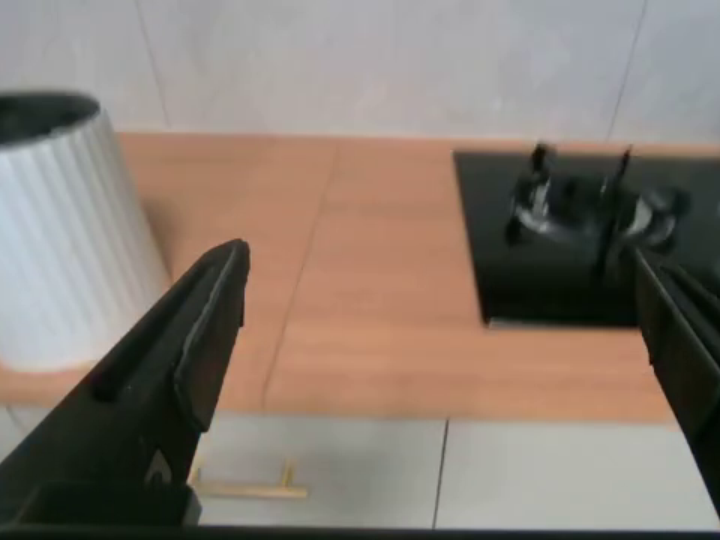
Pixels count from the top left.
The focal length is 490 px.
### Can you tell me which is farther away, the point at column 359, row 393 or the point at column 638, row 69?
The point at column 638, row 69

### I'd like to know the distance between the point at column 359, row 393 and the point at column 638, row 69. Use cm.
Roughly 73.7 cm

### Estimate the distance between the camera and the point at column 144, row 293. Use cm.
Roughly 46.2 cm

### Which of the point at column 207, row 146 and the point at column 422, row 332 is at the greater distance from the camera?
The point at column 207, row 146

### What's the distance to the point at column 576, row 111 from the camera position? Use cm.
Roughly 83.2 cm

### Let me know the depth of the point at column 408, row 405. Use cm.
Roughly 41.1 cm

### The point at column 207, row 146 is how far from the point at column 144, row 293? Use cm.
Roughly 45.1 cm

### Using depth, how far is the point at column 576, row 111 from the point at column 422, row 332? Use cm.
Roughly 58.8 cm

